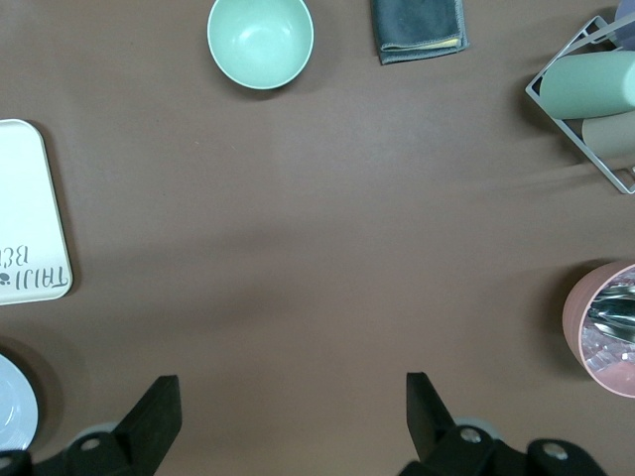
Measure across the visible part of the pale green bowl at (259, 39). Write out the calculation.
Actual size ~ 13.4 cm
Edges: (208, 44), (312, 44)
Size in the image = 312 - 208 = 104 px
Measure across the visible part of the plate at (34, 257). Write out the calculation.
Actual size ~ 25.5 cm
Edges: (36, 129), (36, 299)
Size in the image = 299 - 129 = 170 px
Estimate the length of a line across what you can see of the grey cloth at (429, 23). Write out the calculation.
Actual size ~ 12.5 cm
Edges: (375, 32), (463, 19)
Size in the image = sqrt((463 - 375)**2 + (32 - 19)**2) = 89 px
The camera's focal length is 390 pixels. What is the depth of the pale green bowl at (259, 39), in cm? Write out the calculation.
Distance from the camera = focal length * actual size / size in the image = 390 * 13.4 / 104 = 50.2 cm
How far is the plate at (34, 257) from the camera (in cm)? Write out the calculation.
Distance from the camera = focal length * actual size / size in the image = 390 * 25.5 / 170 = 58.5 cm
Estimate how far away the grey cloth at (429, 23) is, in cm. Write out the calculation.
Distance from the camera = focal length * actual size / size in the image = 390 * 12.5 / 89 = 54.8 cm
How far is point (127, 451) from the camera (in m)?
0.109
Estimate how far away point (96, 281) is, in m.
0.585
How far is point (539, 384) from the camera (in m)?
0.622
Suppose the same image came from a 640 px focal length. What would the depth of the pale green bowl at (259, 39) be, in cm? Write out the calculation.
Distance from the camera = focal length * actual size / size in the image = 640 * 13.4 / 104 = 82.5 cm
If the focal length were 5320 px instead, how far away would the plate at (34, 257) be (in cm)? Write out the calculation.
Distance from the camera = focal length * actual size / size in the image = 5320 * 25.5 / 170 = 798.0 cm
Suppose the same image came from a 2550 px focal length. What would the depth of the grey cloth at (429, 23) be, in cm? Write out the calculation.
Distance from the camera = focal length * actual size / size in the image = 2550 * 12.5 / 89 = 358.1 cm
